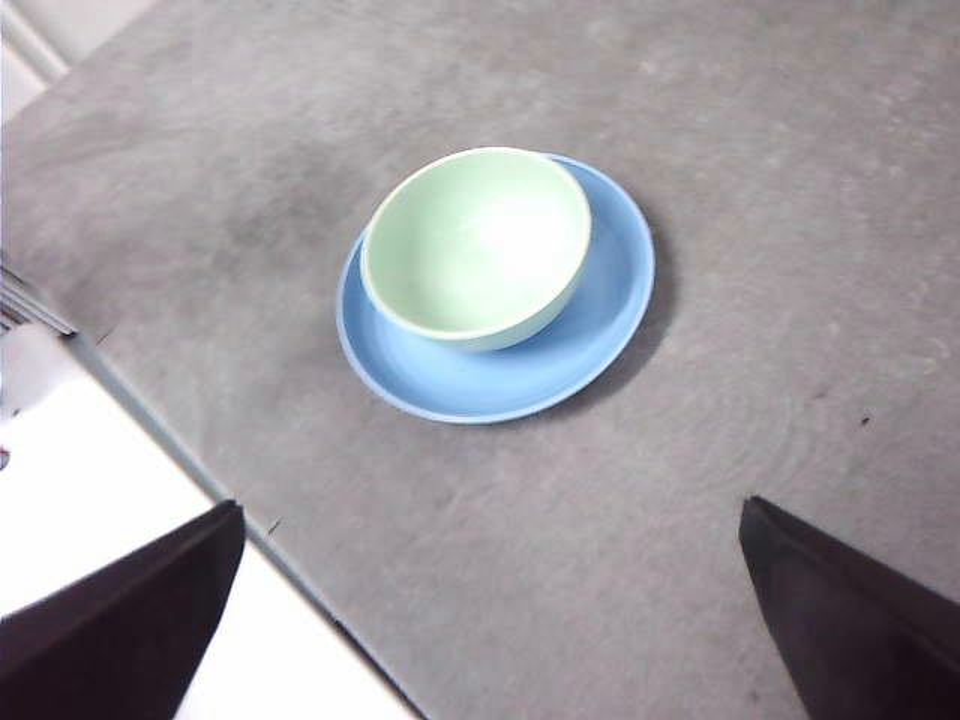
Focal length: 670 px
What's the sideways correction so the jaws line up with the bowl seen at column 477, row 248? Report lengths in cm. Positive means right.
-1.0
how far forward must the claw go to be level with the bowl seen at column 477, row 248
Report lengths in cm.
33.4
